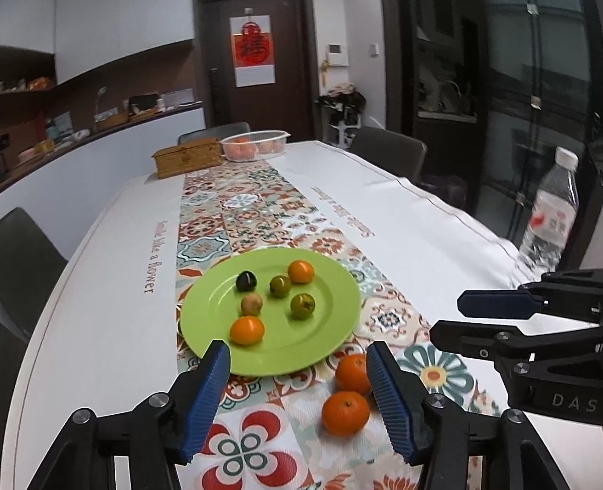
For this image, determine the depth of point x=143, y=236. ~55.3 cm
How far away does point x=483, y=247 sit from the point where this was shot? ~43.7 cm
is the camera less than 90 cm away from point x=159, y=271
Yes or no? yes
